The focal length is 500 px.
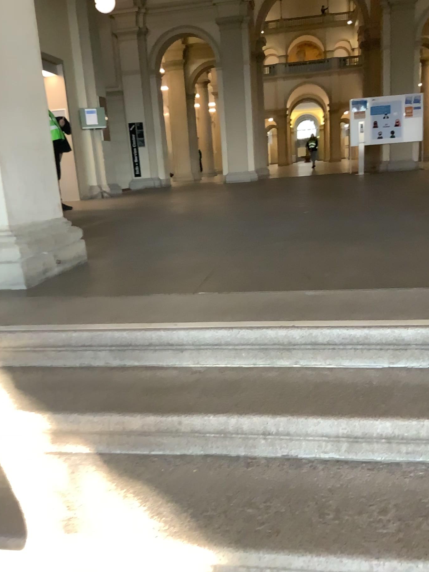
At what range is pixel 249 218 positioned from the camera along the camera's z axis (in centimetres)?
434

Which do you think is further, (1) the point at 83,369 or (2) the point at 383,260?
(2) the point at 383,260

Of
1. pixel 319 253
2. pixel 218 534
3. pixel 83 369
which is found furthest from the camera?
pixel 319 253

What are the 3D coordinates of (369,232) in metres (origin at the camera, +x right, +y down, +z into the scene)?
(1.02, -0.35, 3.31)

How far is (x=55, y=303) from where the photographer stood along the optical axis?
2.07 metres

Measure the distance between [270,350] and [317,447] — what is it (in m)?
0.38

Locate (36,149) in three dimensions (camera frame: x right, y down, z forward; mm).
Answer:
(-925, -709, 2610)

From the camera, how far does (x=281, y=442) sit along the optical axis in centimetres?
139

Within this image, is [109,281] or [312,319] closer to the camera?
[312,319]

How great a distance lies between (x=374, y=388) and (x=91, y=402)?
0.84m

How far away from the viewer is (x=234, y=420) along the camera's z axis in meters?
1.37

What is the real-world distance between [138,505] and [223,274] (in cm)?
126

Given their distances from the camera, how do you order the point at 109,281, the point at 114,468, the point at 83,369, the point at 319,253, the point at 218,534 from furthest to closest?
the point at 319,253 → the point at 109,281 → the point at 83,369 → the point at 114,468 → the point at 218,534

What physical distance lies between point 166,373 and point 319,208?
3.36 meters

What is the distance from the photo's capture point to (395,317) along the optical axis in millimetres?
1612

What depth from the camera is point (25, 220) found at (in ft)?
8.27

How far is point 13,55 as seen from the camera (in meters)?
2.44

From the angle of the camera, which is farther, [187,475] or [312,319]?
[312,319]

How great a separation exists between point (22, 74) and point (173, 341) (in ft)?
5.56

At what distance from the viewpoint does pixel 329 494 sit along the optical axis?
1.27 metres

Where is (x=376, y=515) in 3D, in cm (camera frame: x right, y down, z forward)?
(38, 54, 119)

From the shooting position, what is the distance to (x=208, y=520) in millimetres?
1205

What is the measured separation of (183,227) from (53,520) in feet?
9.87
